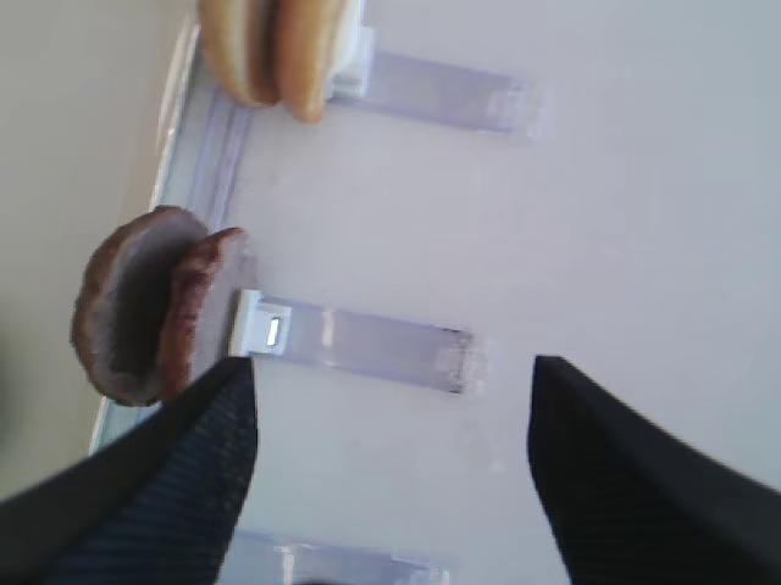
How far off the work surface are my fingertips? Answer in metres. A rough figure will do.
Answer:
0.21 m
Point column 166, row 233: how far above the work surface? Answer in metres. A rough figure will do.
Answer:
0.07 m
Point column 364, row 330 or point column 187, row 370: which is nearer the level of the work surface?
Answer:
point column 364, row 330
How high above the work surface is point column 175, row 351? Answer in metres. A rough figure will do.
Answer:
0.09 m
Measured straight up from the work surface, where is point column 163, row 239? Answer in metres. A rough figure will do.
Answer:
0.07 m
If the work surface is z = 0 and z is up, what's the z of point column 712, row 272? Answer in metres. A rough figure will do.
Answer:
0.00 m
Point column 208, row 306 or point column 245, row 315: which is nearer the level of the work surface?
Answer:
point column 245, row 315
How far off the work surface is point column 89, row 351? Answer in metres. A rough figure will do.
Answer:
0.09 m
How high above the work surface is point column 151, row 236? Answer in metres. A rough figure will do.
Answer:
0.08 m
